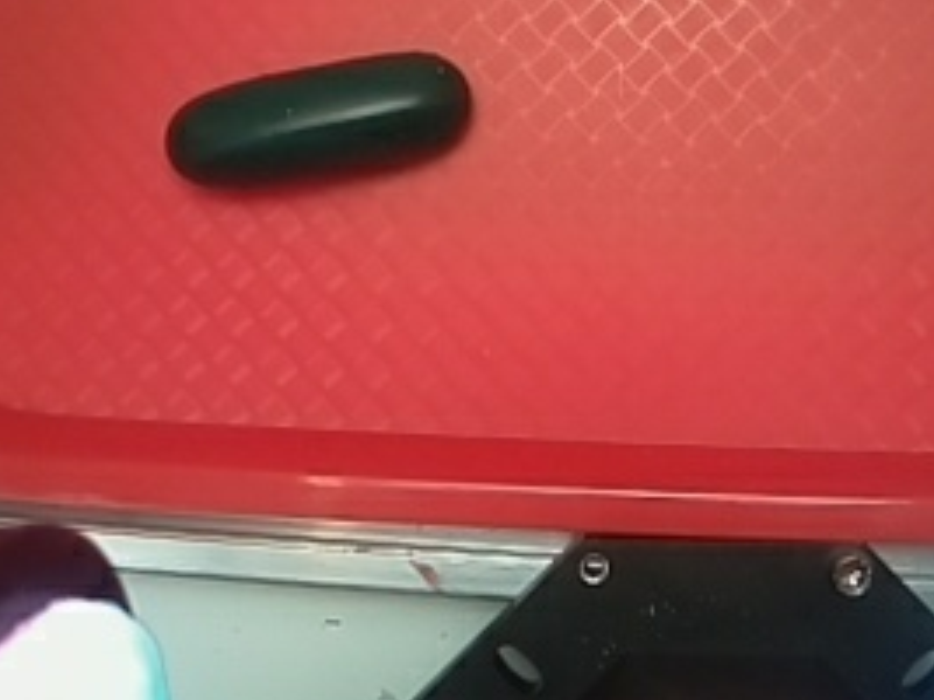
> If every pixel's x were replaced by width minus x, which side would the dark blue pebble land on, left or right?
Right.
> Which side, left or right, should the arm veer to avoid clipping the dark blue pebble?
Right.
